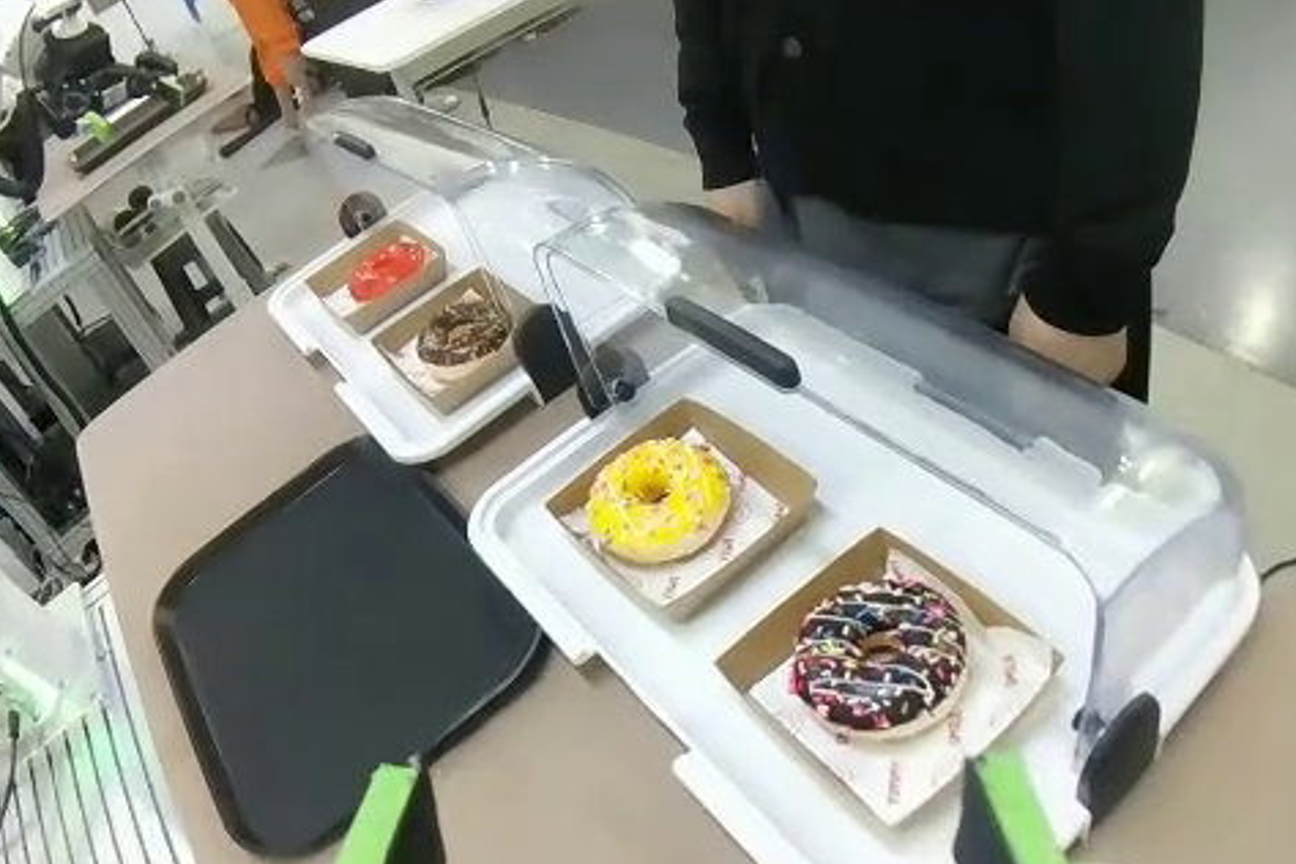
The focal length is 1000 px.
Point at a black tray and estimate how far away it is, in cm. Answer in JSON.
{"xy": [340, 635], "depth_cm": 66.9}
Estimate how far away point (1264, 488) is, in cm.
124.2
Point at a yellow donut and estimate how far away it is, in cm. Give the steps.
Position in the image: (663, 498)
Endpoints: (593, 535), (723, 470)
Apparent size = √((723 - 593)² + (535 - 470)²) = 145 px
Real size ≈ 8.7 cm
Depth = focal length · real size / apparent size = 1000 · 8.7 / 145 = 60.0 cm
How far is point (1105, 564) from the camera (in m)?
0.334
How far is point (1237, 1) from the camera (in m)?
2.164
